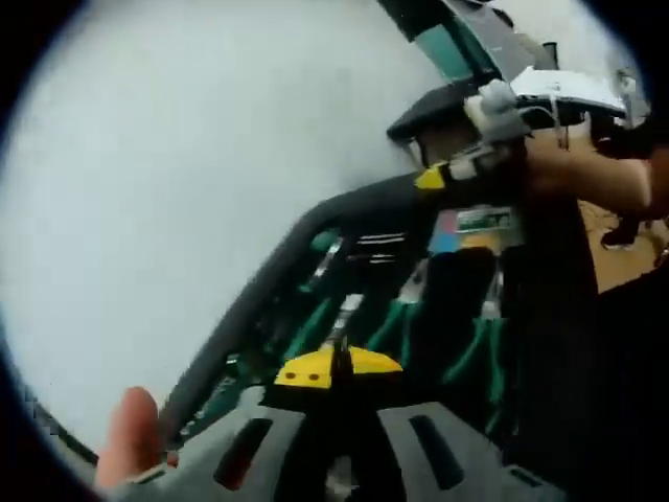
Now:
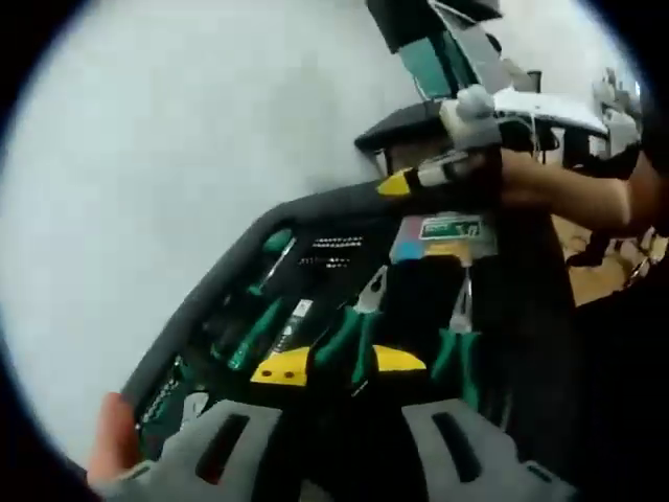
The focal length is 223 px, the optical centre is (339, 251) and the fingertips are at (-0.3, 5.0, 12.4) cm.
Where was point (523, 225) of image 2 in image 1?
[549, 213]
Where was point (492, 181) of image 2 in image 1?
[518, 171]
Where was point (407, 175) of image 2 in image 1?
[441, 169]
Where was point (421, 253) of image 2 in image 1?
[457, 246]
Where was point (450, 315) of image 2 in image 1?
[481, 304]
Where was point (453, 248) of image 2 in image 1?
[485, 240]
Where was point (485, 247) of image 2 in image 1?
[515, 237]
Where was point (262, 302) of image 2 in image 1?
[313, 298]
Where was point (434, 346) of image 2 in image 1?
[468, 333]
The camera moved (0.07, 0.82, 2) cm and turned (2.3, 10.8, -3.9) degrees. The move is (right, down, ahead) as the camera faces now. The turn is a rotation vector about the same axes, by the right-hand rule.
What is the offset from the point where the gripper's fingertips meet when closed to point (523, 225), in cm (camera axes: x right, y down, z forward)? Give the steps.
In image 1: (549, 213)
Lens distortion: too large to triangulate
Depth by eye: about 16.6 cm
Right of the camera: about 18.6 cm
Down from the camera: about -2.6 cm
Offset = (right, down, depth) - fingertips = (18.6, -2.6, 16.6) - (-0.3, 5.0, 12.4) = (18.9, -7.6, 4.2) cm
Between the fingers? no
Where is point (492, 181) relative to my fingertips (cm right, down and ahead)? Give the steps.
In image 1: (518, 171)
Lens distortion: too large to triangulate
Depth by eye: about 21.6 cm
Right of the camera: about 18.9 cm
Down from the camera: about -8.6 cm
Offset = (right, down, depth) - fingertips = (18.9, -8.6, 21.6) - (-0.3, 5.0, 12.4) = (19.2, -13.6, 9.2) cm
Between the fingers? no
